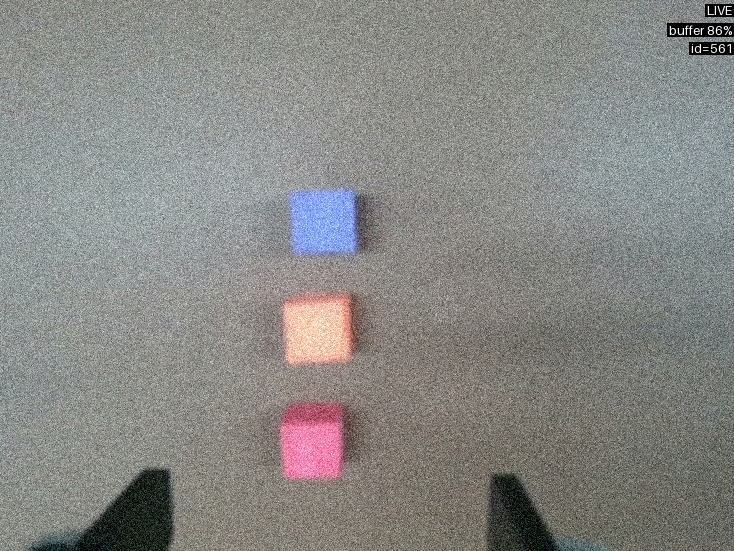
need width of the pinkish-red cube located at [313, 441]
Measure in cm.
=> 6.4 cm
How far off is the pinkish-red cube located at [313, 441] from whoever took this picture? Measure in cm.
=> 54.8 cm
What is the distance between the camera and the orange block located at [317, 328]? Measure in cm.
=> 53.0 cm
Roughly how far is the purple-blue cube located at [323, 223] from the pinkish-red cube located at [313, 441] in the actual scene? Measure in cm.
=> 21.9 cm
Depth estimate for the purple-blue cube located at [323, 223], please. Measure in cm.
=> 51.5 cm
